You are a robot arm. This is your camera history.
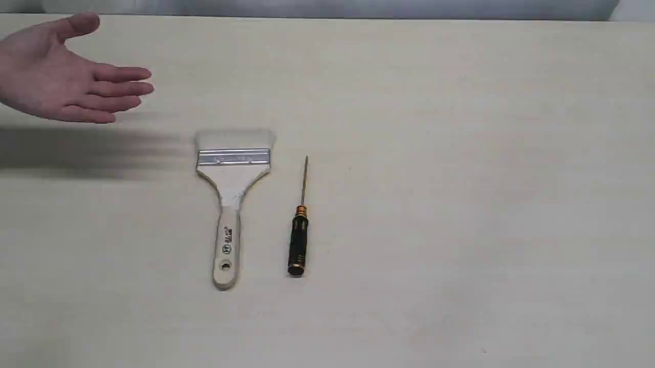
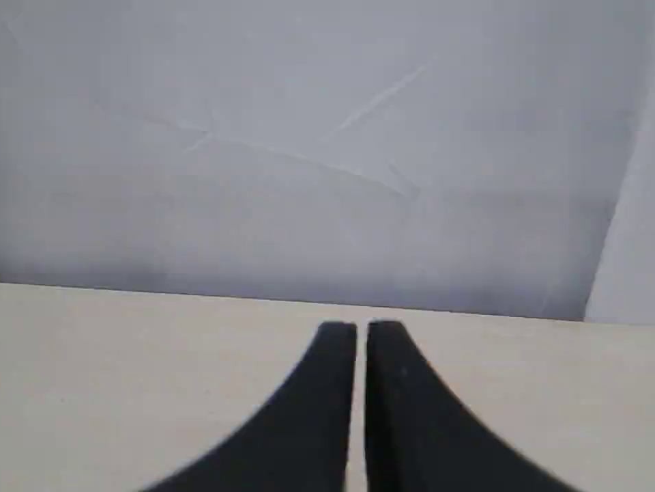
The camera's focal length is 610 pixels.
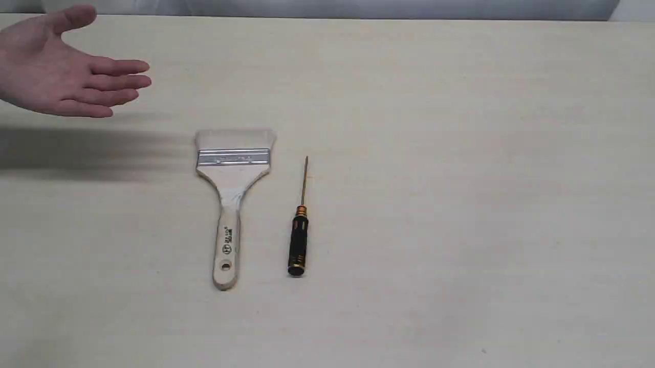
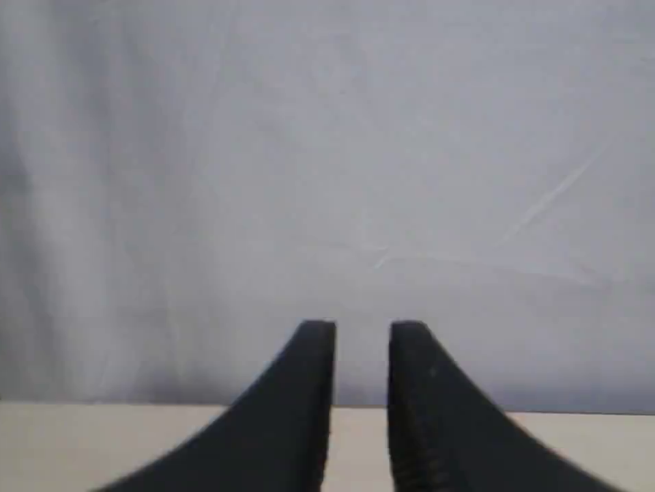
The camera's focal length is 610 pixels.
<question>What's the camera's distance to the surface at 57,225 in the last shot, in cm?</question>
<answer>From the look of it, the surface at 57,225 in the last shot is 88.9 centimetres from the camera.</answer>
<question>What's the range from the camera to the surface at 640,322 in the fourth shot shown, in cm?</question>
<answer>The surface at 640,322 in the fourth shot shown lies at roughly 67.7 centimetres from the camera.</answer>
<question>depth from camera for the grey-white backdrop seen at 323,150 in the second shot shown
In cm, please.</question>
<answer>Looking through the camera, the grey-white backdrop seen at 323,150 in the second shot shown is about 72.0 centimetres away.</answer>
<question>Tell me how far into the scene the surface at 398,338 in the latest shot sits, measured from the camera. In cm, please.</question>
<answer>The distance from the camera to the surface at 398,338 in the latest shot is 10.7 centimetres.</answer>
